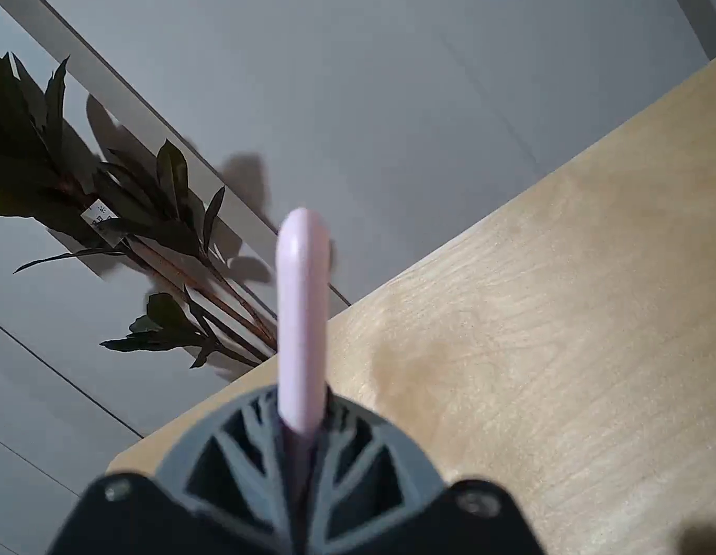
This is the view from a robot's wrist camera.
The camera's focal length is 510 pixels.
z offset the surface at (581, 451) from the handle seen at (299, 312): 0.14 meters
the surface at (44, 254) depth (from camera): 1.79 meters
the surface at (163, 274) camera distance: 1.50 meters
the surface at (107, 70) camera depth: 1.41 meters
estimated depth of the surface at (187, 365): 2.07 meters
